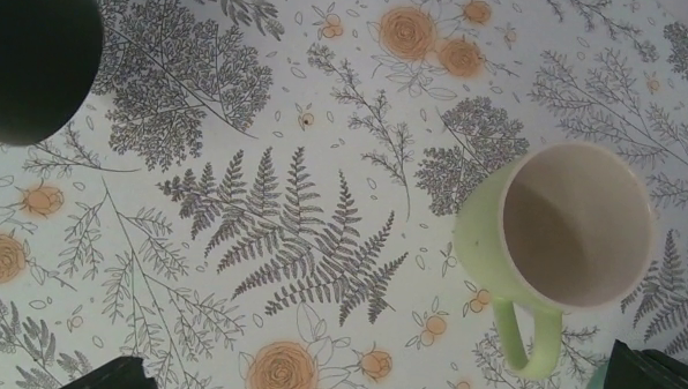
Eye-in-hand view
**Question:** Any idea how far the pale green mug @ (571, 229) is from the spot at (8, 154) (centimetres)?
**Answer:** About 33.5 cm, straight-line.

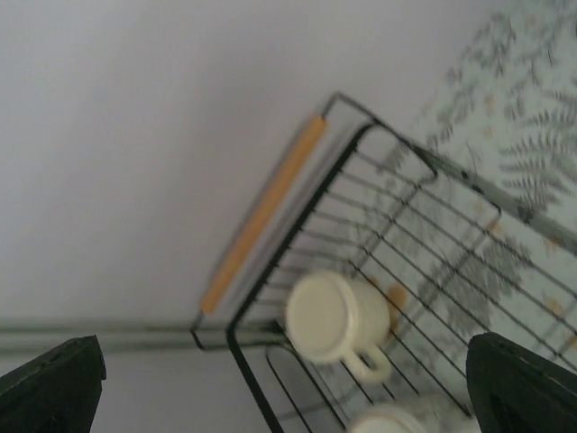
**Question:** Any idea how far the rack @ (247, 373) is from the cream mug @ (336, 317) (centimetres)?
**Answer:** About 12.2 cm, straight-line.

